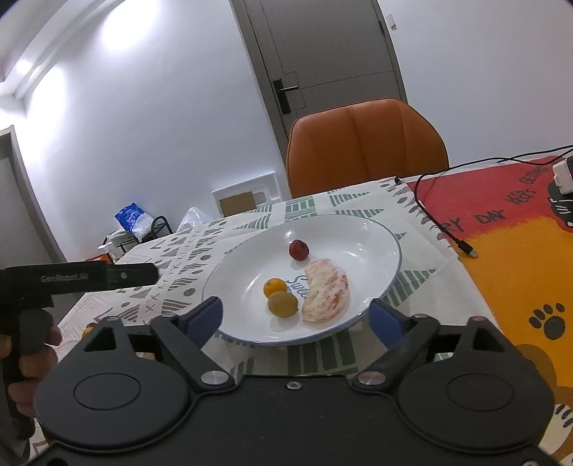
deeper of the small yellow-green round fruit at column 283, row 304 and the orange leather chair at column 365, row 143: orange leather chair
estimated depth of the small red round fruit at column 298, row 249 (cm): 32
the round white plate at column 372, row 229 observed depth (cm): 28
